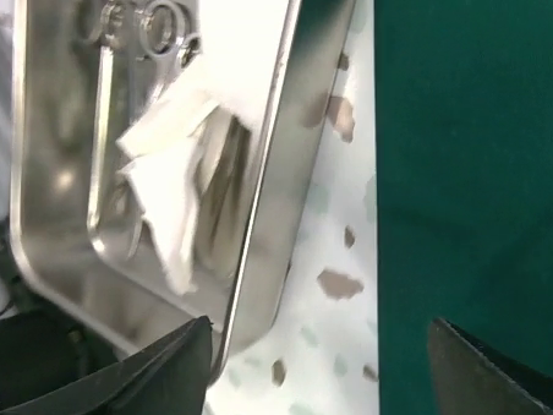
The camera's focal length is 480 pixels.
Lining my fingers up with the drape at (535, 154) takes a sideways move of 7.4 cm to the right.
In the pointing direction, the distance still to close between the jaws and the tray at (277, 154) is 6.3 cm.
To center on the tray at (277, 154), the arm must translate left.
The drape at (535, 154) lies ahead of the gripper tips, along the gripper axis, by 5.4 cm.
